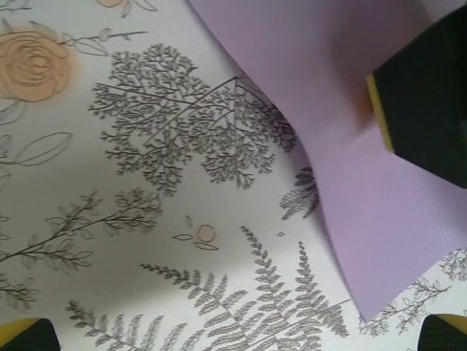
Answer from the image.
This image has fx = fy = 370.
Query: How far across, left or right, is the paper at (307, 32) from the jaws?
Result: 0.034 m right.
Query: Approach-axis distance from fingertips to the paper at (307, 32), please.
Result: 0.120 m.
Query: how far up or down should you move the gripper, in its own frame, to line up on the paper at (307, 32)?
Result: 0.066 m up.
